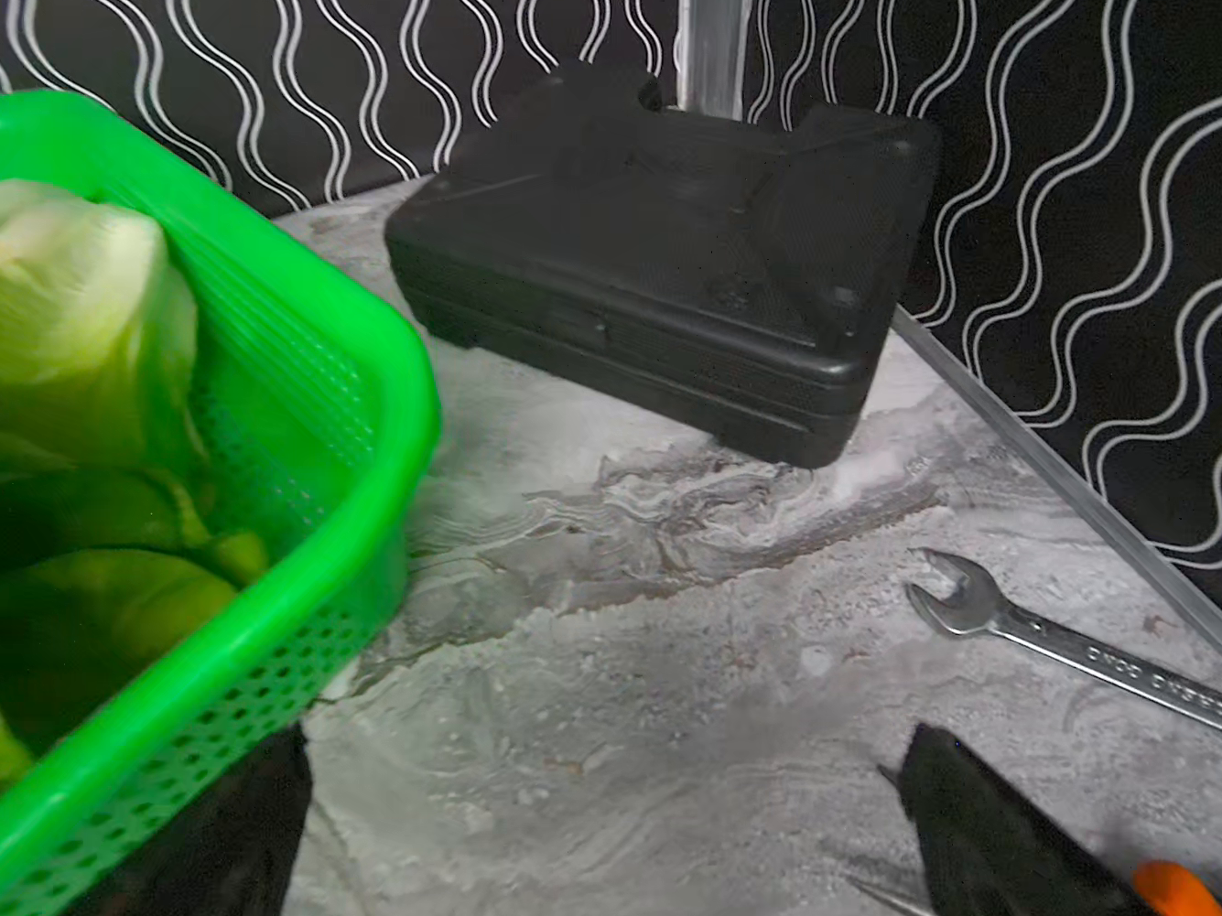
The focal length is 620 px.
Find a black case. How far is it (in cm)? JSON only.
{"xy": [678, 257], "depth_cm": 27.2}
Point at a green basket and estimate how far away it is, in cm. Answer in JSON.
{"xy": [312, 382], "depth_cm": 25.4}
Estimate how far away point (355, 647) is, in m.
0.223
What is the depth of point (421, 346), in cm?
19.6
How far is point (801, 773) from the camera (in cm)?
20.5
